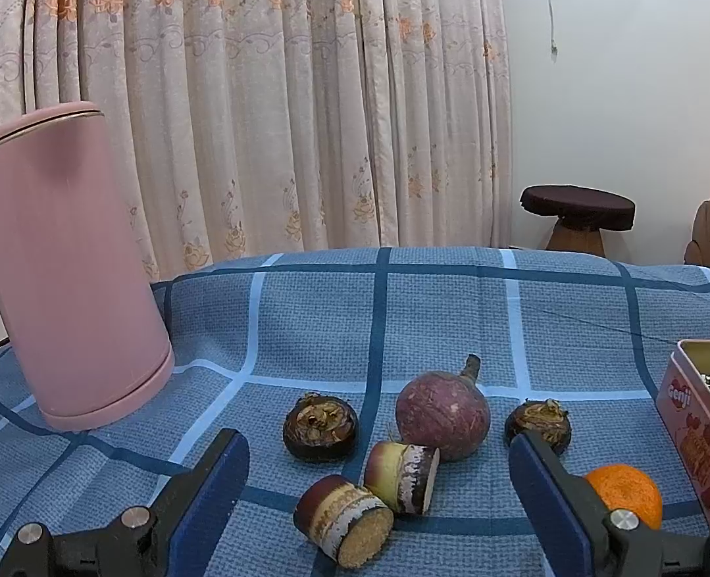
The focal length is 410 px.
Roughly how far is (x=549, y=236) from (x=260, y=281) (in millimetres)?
2471

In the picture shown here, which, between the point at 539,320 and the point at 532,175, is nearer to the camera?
the point at 539,320

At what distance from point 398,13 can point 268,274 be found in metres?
1.515

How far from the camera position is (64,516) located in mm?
164

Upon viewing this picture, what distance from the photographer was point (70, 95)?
0.632 metres

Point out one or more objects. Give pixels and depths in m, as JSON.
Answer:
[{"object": "purple round fruit", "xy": [441, 414], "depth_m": 0.185}, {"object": "tall pink kettle", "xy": [66, 268], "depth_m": 0.220}]

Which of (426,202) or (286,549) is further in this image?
(426,202)

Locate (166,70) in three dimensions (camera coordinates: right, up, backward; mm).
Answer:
(-453, 531, -792)

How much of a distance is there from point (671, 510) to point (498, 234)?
2418 mm

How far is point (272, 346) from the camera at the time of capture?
316 mm

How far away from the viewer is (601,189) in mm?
2116

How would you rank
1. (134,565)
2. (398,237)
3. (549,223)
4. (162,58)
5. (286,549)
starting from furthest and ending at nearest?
(549,223), (398,237), (162,58), (286,549), (134,565)

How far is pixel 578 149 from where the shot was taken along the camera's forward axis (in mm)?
2118

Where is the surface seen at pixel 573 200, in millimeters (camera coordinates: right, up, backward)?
(1091, 469, -1804)

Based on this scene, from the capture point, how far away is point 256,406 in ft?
0.864

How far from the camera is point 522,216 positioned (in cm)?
246.4

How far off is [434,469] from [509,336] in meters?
0.145

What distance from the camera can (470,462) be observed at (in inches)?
7.83
